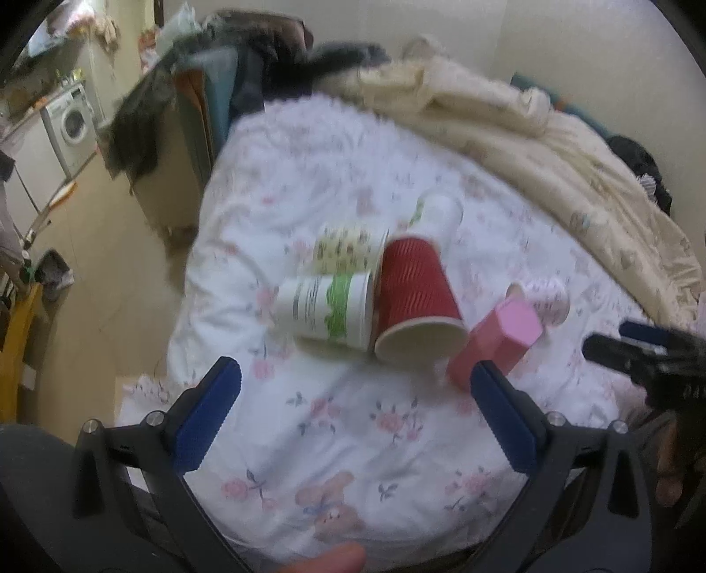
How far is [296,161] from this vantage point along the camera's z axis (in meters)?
0.460

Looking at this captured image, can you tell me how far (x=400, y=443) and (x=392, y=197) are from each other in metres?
0.352

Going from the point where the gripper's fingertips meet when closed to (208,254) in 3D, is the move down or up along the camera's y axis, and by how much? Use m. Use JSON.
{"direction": "up", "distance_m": 0.069}

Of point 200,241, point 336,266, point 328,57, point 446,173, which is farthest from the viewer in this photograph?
point 328,57

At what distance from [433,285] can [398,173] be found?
32.4cm

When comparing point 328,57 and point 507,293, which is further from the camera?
point 328,57

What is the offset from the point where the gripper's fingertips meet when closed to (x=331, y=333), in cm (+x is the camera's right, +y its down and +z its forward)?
(-2.0, 0.7, 9.6)

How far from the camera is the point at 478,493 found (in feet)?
0.555

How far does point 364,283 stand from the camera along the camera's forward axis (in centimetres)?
22.5

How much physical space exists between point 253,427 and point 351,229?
0.692 ft

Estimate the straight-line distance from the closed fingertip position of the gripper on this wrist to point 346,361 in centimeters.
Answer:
12.1

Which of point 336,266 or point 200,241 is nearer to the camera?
point 336,266

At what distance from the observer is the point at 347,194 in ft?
1.318

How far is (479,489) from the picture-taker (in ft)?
0.564

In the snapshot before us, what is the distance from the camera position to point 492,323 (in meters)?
0.207

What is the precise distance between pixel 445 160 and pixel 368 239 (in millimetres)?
393

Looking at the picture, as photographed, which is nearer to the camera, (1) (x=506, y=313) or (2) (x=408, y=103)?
(1) (x=506, y=313)

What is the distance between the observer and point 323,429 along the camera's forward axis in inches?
8.15

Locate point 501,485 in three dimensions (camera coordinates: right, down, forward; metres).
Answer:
(0.137, 0.189, 0.173)

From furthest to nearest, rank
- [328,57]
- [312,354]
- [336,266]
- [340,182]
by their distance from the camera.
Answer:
[328,57]
[340,182]
[336,266]
[312,354]

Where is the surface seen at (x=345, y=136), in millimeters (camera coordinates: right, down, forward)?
(-20, -317, 528)

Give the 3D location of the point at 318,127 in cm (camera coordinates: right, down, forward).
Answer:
(-8.2, -35.6, 54.4)

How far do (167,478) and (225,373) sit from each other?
54 mm

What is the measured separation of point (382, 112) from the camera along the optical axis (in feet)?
2.061

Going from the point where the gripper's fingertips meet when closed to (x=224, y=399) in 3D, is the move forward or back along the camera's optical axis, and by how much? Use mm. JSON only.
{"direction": "back", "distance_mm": 42}

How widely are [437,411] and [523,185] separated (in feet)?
1.644

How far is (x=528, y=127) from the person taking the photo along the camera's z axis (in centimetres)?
53.6
